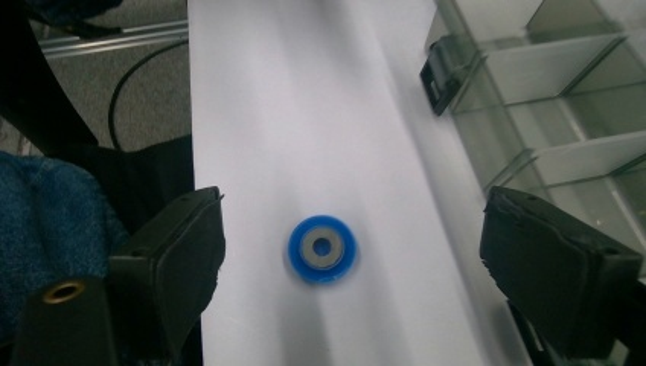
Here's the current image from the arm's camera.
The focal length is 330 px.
Jaw opening for the blue disc? Report lengths in cm. No need to be exact. 3
